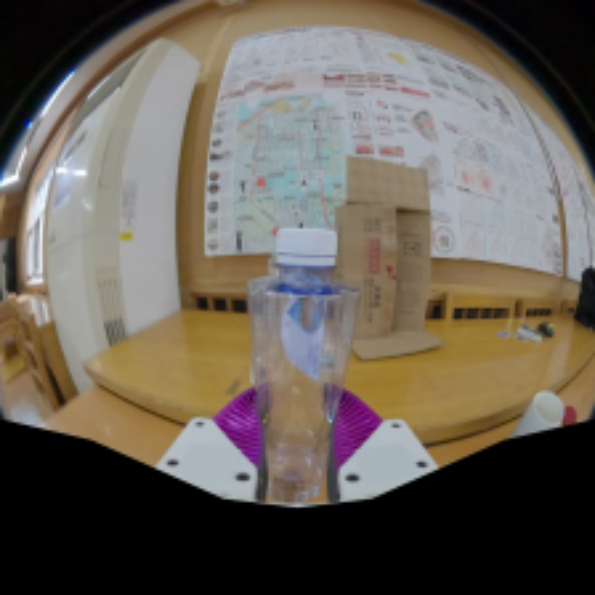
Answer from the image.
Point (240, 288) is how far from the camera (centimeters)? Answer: 76.2 centimeters
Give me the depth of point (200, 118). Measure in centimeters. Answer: 64.1 centimeters
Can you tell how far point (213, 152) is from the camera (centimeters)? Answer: 66.0 centimeters
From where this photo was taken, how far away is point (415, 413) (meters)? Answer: 0.252 meters
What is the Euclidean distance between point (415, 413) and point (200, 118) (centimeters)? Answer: 108.6 centimeters
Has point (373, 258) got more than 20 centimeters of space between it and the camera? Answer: yes
